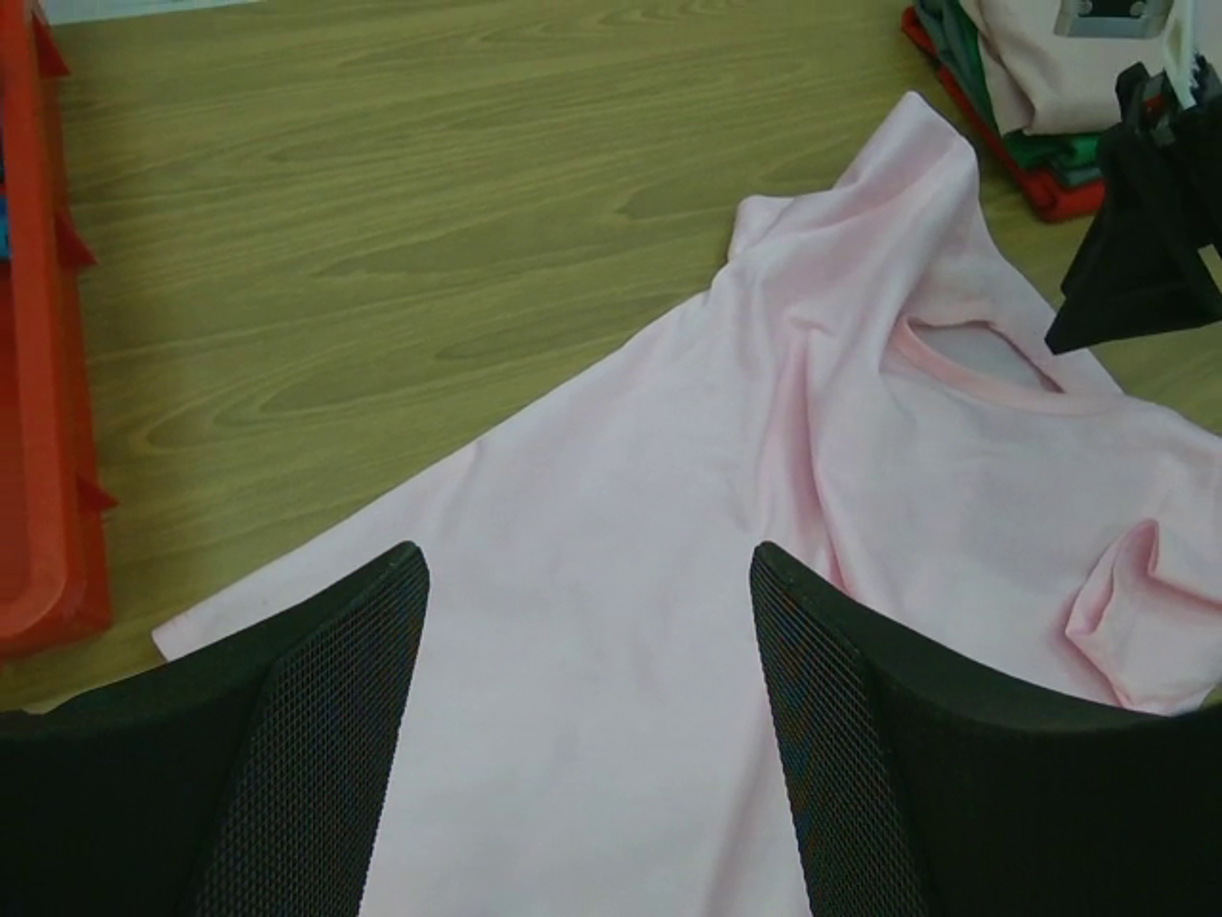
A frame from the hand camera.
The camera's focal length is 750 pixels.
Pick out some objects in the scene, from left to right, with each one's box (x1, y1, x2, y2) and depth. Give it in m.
- red plastic bin: [0, 0, 113, 657]; 0.270 m
- pink shirt: [155, 96, 1222, 917]; 0.438 m
- red folded cloth: [901, 8, 1106, 222]; 0.523 m
- green folded cloth: [915, 0, 1102, 187]; 0.497 m
- beige folded cloth: [960, 0, 1222, 134]; 0.477 m

